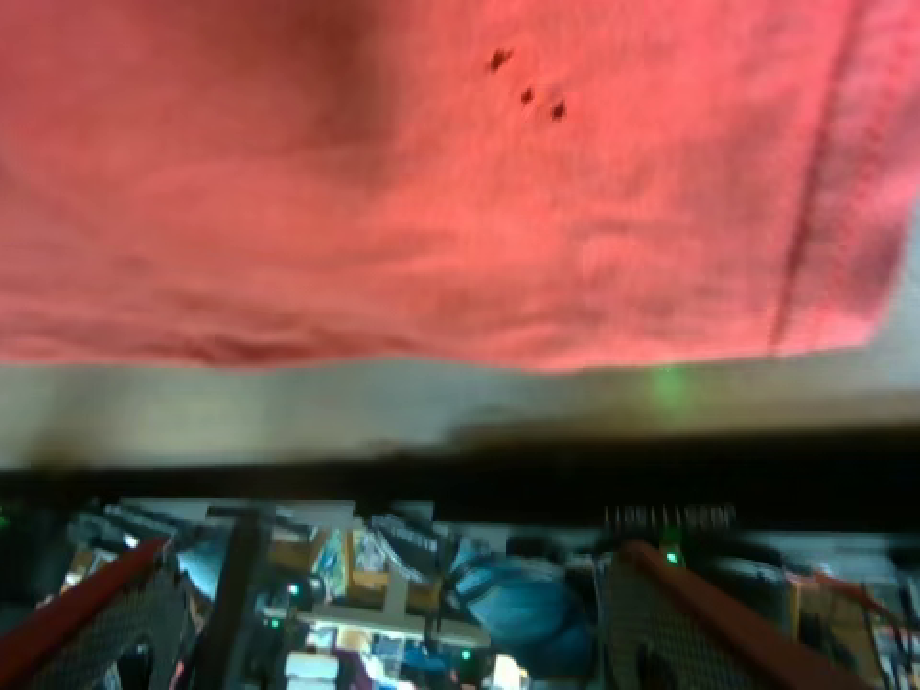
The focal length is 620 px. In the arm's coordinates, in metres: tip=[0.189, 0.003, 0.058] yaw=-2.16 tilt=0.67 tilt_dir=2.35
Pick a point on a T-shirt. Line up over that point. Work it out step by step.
T-shirt: pixel (537, 184)
Spot straight below the gripper: (448, 213)
Offset right in the image ≈ 0.015 m
Offset up in the image ≈ 0.011 m
Image right, in the arm's axes = (cos(yaw), sin(yaw)) = (cos(-2.16), sin(-2.16)) = (-0.556, -0.831)
Image up, in the arm's axes = (-sin(yaw), cos(yaw)) = (0.831, -0.556)
Move = offset right × image right + offset up × image up = 0.015 × (-0.556, -0.831) + 0.011 × (0.831, -0.556) = (0.001, -0.019) m
New position = tip + move = (0.189, 0.003) + (0.001, -0.019) = (0.190, -0.016) m
Distance to move = √(0.001² + (-0.019)²) = 0.019 m
Lined up already (within 0.02 m)? 0.019 < 0.02, so yes
